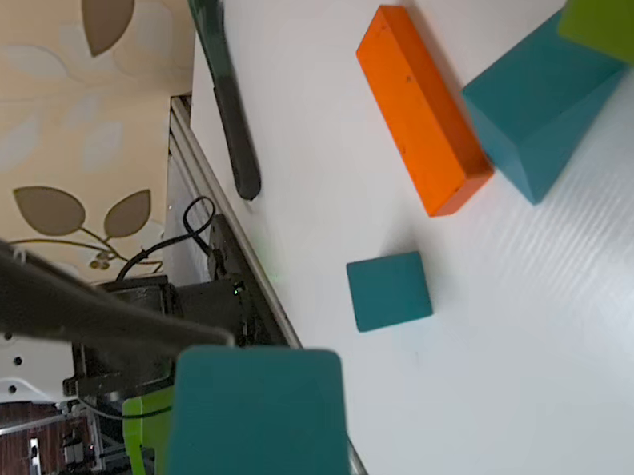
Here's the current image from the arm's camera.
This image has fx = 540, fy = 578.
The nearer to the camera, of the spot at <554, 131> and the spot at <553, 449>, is the spot at <554, 131>.
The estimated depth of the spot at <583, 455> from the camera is 197 millimeters.
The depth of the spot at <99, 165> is 691 millimeters.
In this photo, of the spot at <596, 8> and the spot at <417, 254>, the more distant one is the spot at <417, 254>.
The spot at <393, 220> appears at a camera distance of 276 millimeters.
